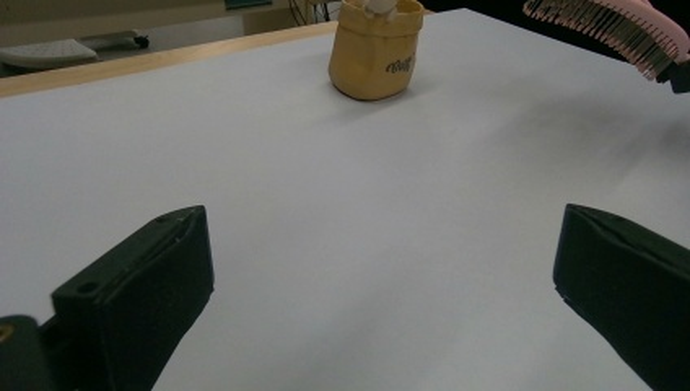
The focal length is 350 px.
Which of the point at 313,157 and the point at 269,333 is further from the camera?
the point at 313,157

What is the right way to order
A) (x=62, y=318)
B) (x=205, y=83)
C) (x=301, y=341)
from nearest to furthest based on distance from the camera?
(x=62, y=318)
(x=301, y=341)
(x=205, y=83)

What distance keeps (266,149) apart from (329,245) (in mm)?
104

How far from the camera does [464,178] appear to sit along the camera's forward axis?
262 millimetres

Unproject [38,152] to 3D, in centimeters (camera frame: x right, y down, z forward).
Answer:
(-21.5, -3.0, 24.5)

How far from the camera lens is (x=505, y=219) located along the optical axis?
0.23 m

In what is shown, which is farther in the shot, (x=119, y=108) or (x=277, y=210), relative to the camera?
(x=119, y=108)

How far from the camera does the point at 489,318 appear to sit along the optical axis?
0.583 ft

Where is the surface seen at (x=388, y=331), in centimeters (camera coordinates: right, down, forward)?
(2.0, 6.5, 16.8)

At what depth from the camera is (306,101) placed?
32.8cm

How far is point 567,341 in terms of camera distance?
0.17m

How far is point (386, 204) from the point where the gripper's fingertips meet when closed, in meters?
0.12

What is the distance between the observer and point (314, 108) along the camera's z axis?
0.32 meters

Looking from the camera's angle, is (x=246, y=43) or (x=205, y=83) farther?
(x=246, y=43)

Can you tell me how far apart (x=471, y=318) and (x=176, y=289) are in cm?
14.9

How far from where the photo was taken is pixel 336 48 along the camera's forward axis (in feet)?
1.07

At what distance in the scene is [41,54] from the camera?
1.37m

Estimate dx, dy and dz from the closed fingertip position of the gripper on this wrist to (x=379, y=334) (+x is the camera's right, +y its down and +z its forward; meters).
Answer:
(0.007, 0.058, 0.053)

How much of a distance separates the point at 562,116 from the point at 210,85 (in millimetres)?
347

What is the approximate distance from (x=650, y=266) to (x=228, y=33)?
2.29 metres

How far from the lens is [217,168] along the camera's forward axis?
0.25 meters

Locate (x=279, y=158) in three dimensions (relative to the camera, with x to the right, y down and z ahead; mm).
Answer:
(-49, -27, 261)

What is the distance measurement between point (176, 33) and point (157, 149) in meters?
1.94

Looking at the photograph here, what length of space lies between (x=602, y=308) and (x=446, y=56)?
1.395 feet

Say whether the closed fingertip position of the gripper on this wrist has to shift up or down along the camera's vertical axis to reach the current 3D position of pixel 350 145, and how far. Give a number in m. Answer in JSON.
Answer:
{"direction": "up", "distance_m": 0.047}

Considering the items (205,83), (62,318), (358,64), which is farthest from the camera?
(205,83)

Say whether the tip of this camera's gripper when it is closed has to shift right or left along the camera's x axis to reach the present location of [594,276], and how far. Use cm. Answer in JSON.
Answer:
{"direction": "right", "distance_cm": 4.6}
